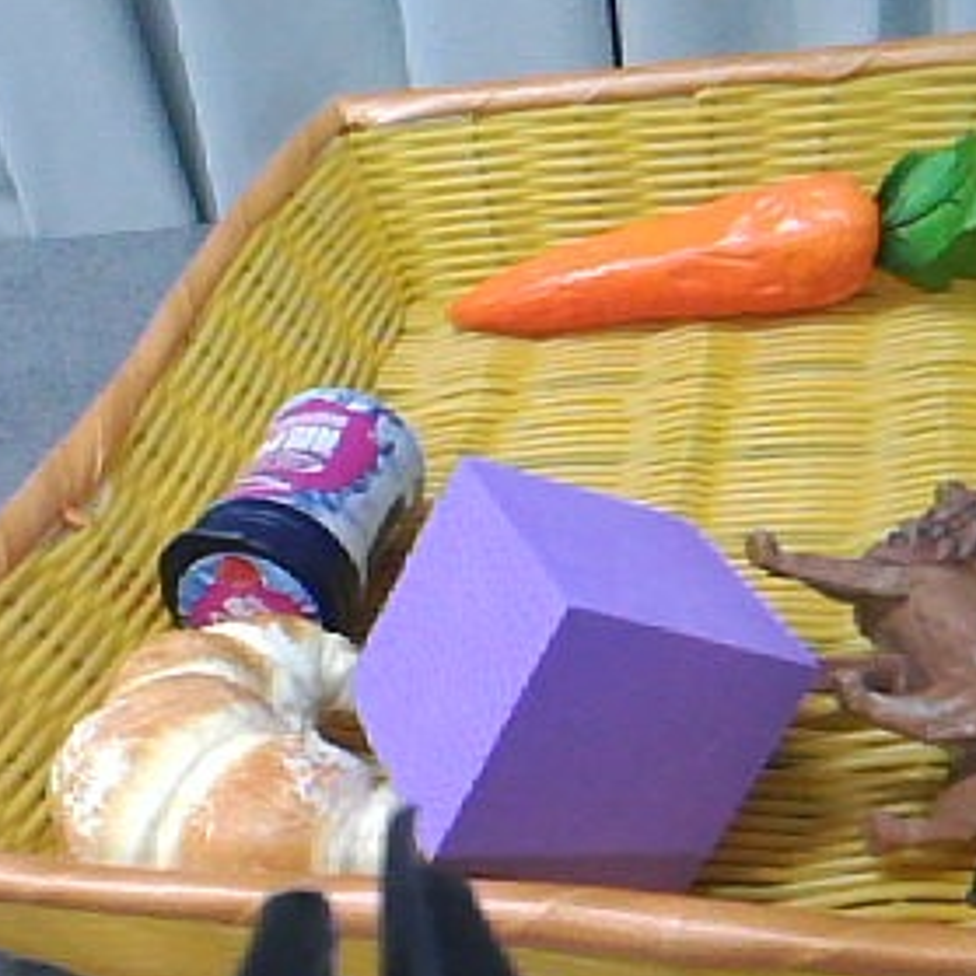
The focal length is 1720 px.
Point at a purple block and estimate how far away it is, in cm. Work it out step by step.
Pixel: (578, 687)
Edges: (388, 601), (744, 789)
Apparent size = √((744 − 388)² + (789 − 601)²) = 403 px
Physical size ≈ 8.0 cm
Distance = focal length × physical size / apparent size = 1720 × 8.0 / 403 = 34.1 cm
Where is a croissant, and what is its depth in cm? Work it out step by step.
Pixel: (204, 760)
Edges: (61, 745), (344, 745)
Apparent size = 344 − 61 = 283 px
Physical size ≈ 5.8 cm
Distance = focal length × physical size / apparent size = 1720 × 5.8 / 283 = 35.3 cm
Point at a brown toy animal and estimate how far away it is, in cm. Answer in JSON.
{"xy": [953, 592], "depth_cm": 36.9}
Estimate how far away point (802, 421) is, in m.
0.50
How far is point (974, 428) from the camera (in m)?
0.48
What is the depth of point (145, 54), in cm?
75.2
